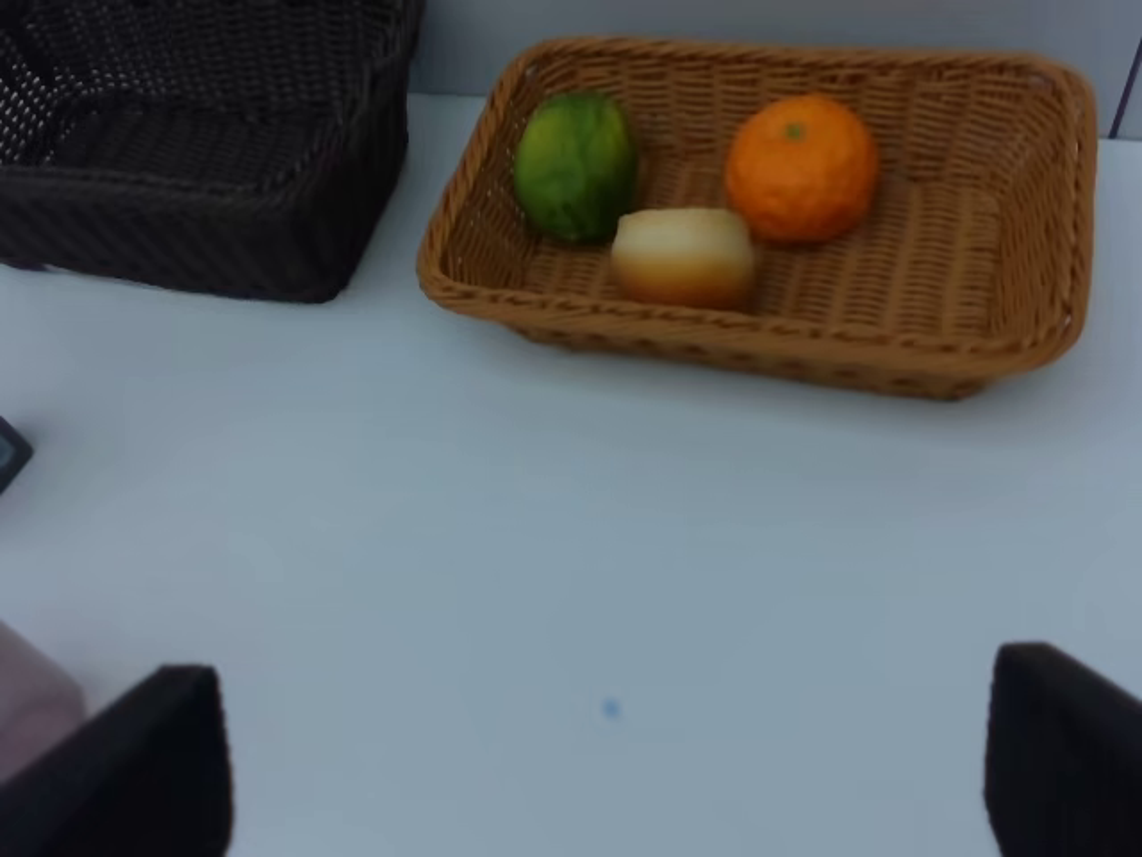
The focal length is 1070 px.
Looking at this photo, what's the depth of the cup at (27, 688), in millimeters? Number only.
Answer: 432
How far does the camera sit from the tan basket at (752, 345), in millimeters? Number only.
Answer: 456
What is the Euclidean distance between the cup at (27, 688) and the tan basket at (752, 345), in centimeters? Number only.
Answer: 32.4
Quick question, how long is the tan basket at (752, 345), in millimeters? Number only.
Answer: 297
